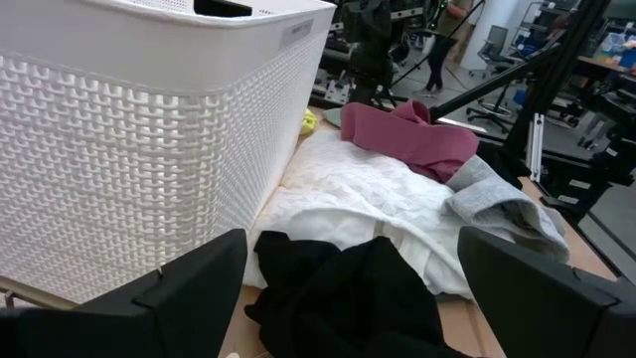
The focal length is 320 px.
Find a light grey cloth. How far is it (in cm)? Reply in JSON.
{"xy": [495, 208], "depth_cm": 27.1}
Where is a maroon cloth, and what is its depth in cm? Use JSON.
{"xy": [396, 133], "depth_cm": 44.7}
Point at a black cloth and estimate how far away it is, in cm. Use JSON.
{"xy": [345, 304], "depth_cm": 22.9}
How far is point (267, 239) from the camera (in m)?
0.283
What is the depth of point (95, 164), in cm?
11.6
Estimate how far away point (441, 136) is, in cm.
42.2
